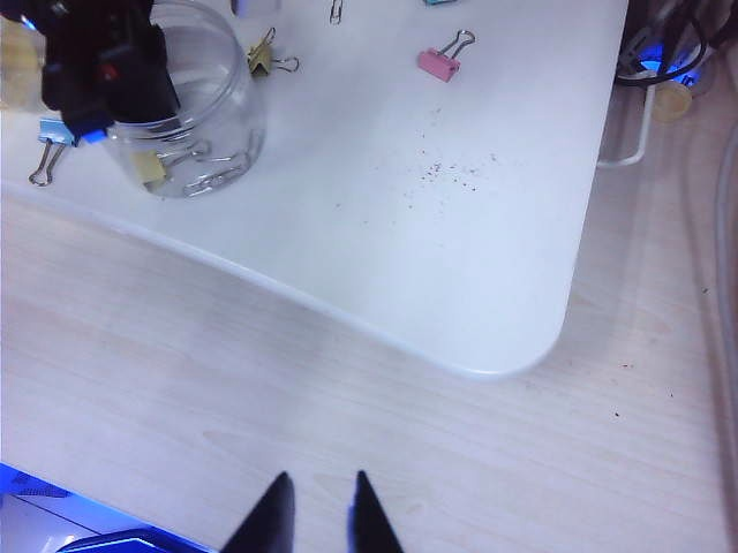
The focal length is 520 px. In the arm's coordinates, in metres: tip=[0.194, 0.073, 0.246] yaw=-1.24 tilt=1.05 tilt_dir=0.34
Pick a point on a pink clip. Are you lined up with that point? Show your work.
Pink clip: pixel (444, 60)
Where the gripper would land if it went straight down: (367, 534)
Error right in the image ≈ 0.049 m
Error up in the image ≈ 0.297 m
Image right, in the arm's axes = (cos(yaw), sin(yaw)) = (cos(-1.24), sin(-1.24)) = (0.325, -0.946)
Image up, in the arm's axes = (-sin(yaw), cos(yaw)) = (0.946, 0.325)
Move = error right * image right + error up * image up = 0.049 * (0.325, -0.946) + 0.297 * (0.946, 0.325) = (0.297, 0.050) m
New position = tip + move = (0.194, 0.073) + (0.297, 0.050) = (0.491, 0.123) m
Length of the move = sqrt(0.297^2 + 0.050^2) = 0.301 m
Lined up (within 0.02 m)? 0.301 >= 0.02, so no
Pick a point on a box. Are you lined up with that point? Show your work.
Box: pixel (220, 110)
Where the gripper would land if it went straight down: (367, 534)
Error right in the image ≈ -0.092 m
Error up in the image ≈ 0.226 m
Image right, in the arm's axes = (cos(yaw), sin(yaw)) = (cos(-1.24), sin(-1.24)) = (0.325, -0.946)
Image up, in the arm's axes = (-sin(yaw), cos(yaw)) = (0.946, 0.325)
Move = error right * image right + error up * image up = -0.092 * (0.325, -0.946) + 0.226 * (0.946, 0.325) = (0.184, 0.160) m
New position = tip + move = (0.194, 0.073) + (0.184, 0.160) = (0.378, 0.233) m
Length of the move = sqrt(0.184^2 + 0.160^2) = 0.244 m
Lined up (within 0.02 m)? 0.244 >= 0.02, so no
